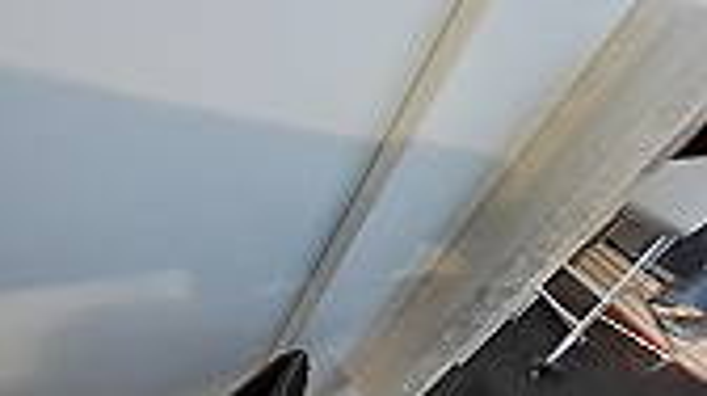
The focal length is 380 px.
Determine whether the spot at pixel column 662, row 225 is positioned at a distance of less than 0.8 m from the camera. No
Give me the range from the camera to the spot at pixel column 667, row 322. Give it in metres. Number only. 1.80
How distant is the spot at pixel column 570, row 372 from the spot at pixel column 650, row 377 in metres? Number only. 0.60
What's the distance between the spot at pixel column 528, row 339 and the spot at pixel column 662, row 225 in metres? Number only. 0.81
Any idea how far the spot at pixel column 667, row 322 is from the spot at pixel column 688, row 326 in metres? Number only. 0.11
